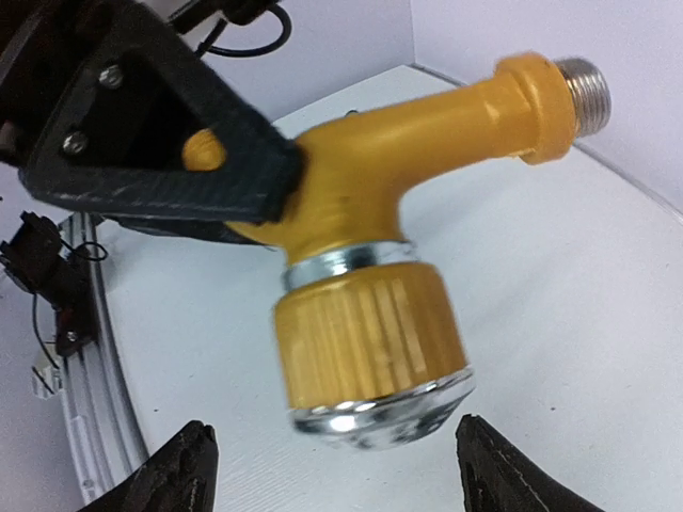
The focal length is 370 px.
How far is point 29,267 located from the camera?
1.113 ft

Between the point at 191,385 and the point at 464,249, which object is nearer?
the point at 191,385

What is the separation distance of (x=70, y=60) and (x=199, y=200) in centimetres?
7.8

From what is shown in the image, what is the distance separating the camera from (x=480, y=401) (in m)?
0.294

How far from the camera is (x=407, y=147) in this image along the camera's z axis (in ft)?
0.237

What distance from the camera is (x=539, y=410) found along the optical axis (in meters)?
0.275

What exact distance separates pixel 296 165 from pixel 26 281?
0.463m

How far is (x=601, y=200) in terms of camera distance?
405 mm

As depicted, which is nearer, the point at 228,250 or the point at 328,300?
the point at 328,300

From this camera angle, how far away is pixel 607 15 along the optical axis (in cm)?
32.9

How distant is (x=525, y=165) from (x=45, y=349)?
0.729 meters

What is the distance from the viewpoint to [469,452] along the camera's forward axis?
8.7 centimetres

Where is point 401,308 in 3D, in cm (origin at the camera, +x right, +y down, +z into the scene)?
(1.2, 0.9, 6.4)

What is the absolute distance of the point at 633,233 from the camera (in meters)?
0.363

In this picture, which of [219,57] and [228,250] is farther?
[219,57]

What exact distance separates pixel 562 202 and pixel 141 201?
48.6cm

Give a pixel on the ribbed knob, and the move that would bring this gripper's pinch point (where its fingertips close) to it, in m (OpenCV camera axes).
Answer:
(368, 347), offset (0.004, -0.035, -0.031)

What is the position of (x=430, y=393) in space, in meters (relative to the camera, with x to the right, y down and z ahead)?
(0.017, 0.024, 0.060)
